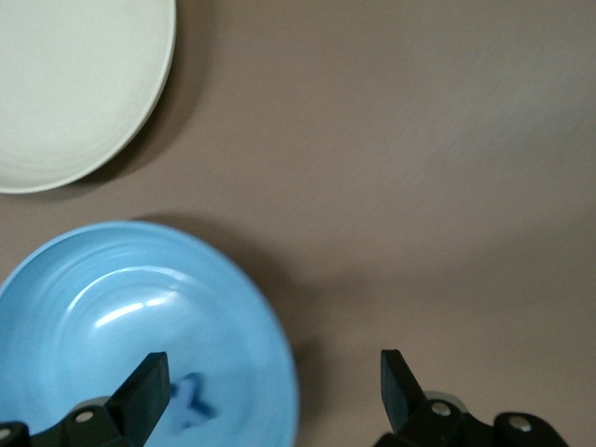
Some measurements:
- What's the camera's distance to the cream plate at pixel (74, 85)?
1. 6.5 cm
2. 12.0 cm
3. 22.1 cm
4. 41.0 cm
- 3. 22.1 cm
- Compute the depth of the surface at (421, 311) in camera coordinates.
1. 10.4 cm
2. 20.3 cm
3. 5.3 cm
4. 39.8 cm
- 2. 20.3 cm
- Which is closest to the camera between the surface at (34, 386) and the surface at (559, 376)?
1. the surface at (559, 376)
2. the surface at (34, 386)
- 1. the surface at (559, 376)
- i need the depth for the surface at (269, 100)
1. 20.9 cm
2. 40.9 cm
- 1. 20.9 cm
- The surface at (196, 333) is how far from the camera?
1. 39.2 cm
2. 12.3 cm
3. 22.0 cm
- 3. 22.0 cm
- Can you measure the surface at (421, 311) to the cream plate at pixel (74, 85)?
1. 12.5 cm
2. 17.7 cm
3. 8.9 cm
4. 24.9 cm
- 4. 24.9 cm
